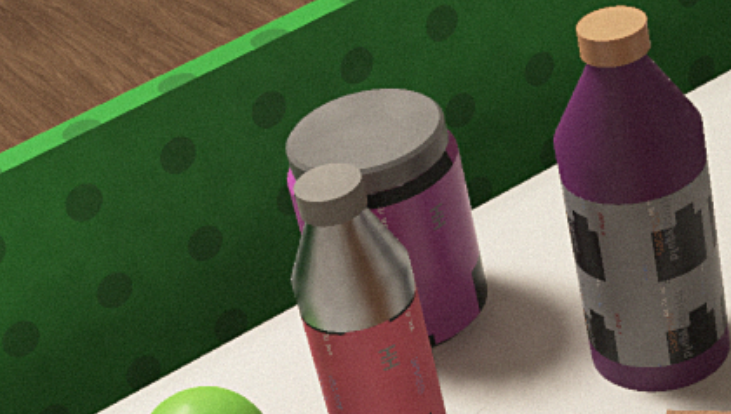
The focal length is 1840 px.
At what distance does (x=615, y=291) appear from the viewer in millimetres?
845

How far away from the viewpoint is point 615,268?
0.838m

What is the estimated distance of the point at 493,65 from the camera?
109.2cm

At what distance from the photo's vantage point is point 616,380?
0.879 m

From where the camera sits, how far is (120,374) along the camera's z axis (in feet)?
3.377

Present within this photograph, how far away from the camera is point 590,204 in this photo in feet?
2.703

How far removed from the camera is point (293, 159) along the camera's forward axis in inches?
35.35

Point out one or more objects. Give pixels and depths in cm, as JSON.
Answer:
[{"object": "bottle", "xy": [366, 333], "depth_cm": 80.7}]

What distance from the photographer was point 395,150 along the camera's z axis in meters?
0.883
